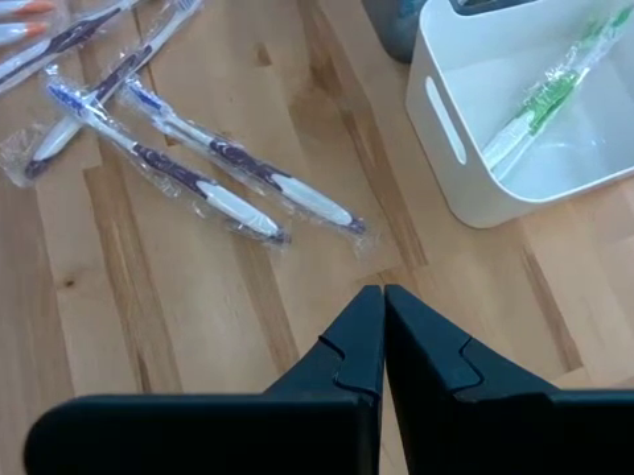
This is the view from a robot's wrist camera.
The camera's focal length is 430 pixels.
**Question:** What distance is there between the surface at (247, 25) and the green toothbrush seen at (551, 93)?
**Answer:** Just about 23.0cm.

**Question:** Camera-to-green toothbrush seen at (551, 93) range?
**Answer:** Its depth is about 29.0cm.

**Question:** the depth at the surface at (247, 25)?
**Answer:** The depth is 32.9cm.

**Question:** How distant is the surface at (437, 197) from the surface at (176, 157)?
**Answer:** Around 18.3cm.

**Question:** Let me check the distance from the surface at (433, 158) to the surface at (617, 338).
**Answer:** They're about 17.5cm apart.

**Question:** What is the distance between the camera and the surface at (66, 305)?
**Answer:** Looks like 27.5cm.

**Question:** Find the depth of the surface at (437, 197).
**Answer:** About 29.9cm.

